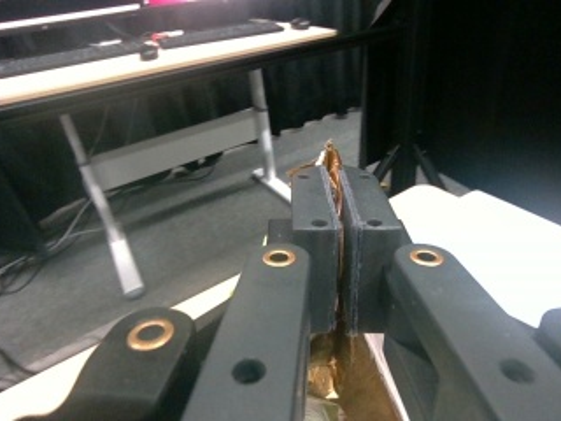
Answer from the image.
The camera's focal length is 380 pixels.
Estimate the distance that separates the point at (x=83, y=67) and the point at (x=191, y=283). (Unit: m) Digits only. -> 0.77
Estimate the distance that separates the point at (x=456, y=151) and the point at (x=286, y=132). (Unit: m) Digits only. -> 1.40
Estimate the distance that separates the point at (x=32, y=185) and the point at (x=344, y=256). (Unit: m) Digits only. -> 2.02
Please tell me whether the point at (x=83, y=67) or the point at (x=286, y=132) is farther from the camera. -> point at (x=286, y=132)
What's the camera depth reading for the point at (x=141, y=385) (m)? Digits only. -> 0.05
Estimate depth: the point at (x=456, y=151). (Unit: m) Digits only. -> 1.24
